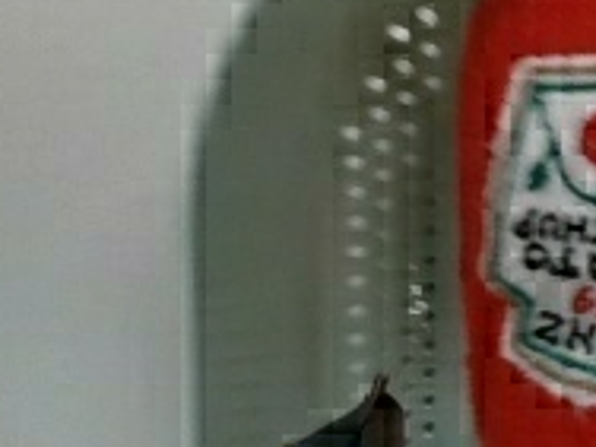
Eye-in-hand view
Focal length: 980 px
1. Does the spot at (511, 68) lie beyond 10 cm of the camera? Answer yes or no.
yes
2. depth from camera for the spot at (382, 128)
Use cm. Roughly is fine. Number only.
23
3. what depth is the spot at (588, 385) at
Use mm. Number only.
184
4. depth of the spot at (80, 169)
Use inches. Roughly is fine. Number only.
10
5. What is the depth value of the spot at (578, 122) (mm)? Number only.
182
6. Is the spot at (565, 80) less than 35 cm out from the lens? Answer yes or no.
yes
